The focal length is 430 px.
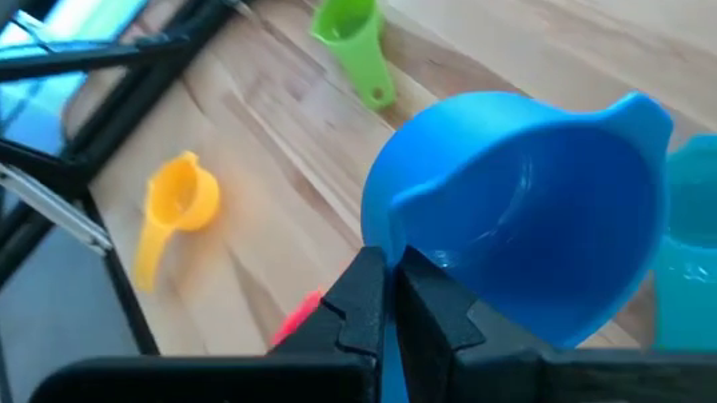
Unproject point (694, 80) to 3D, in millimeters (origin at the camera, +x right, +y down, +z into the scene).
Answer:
(226, -81, 292)

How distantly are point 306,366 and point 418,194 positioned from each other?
0.221ft

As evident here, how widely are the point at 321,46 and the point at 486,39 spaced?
17.0 cm

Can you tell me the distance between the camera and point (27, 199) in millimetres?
477

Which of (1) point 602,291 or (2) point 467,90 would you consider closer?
(1) point 602,291

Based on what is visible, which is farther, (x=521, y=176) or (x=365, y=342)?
(x=521, y=176)

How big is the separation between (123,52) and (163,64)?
2.24 inches

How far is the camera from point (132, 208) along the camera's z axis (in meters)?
0.50

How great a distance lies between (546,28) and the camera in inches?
13.65

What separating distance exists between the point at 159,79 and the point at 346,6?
26.4 cm

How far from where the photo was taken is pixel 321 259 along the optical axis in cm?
37.6

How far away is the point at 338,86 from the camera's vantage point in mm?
422

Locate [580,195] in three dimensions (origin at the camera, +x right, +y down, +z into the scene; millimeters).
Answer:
(69, -2, 137)

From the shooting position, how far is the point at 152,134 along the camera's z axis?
0.53 metres

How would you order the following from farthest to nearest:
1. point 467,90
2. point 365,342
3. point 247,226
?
point 247,226, point 467,90, point 365,342

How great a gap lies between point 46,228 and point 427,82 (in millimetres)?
536

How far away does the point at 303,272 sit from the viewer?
0.38 m

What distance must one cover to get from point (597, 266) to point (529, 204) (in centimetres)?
2.8

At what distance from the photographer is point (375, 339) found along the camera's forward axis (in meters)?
0.06

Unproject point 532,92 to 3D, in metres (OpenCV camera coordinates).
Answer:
(0.135, -0.085, 0.337)

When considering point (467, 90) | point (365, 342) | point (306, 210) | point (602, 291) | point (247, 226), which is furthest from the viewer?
point (247, 226)

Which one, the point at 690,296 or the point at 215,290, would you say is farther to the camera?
the point at 215,290

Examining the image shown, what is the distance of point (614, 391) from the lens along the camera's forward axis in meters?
0.04
